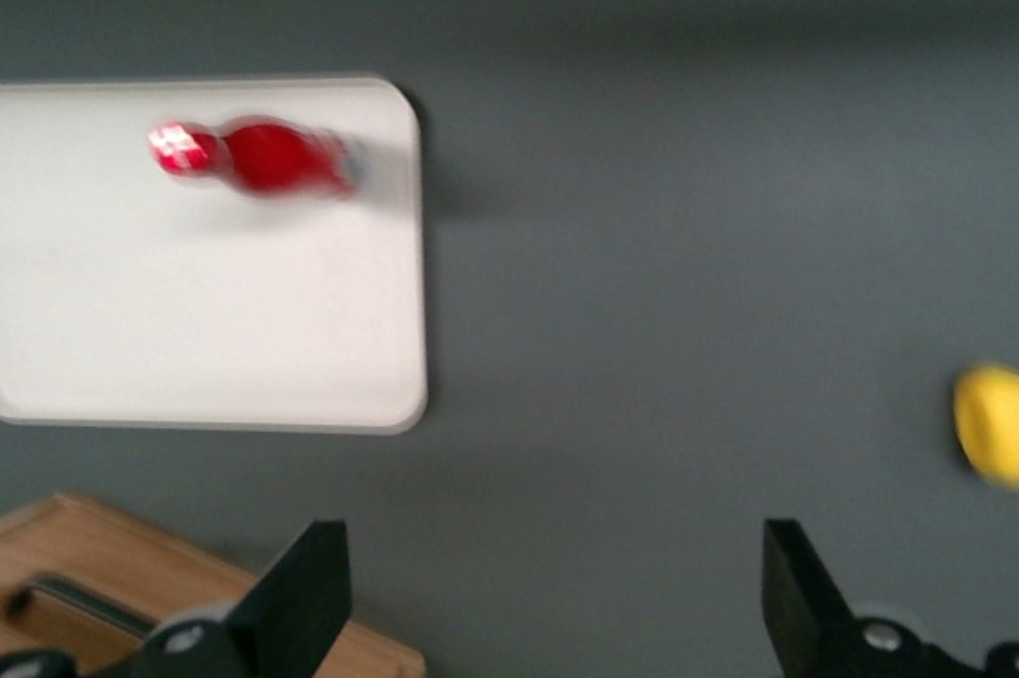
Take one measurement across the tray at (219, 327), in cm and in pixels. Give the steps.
Real size ≈ 27.0 cm
Edge pixels: (214, 82), (214, 427)
Size in the image = 427 − 82 = 345 px
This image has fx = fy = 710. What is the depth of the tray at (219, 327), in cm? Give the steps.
Distance = focal length × real size / size in the image = 710 × 27.0 / 345 = 55.6 cm
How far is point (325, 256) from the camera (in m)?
0.539
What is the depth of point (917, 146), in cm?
50.3
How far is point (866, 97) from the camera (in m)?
0.501
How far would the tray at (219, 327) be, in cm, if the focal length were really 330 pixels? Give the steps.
Distance = focal length × real size / size in the image = 330 × 27.0 / 345 = 25.8 cm
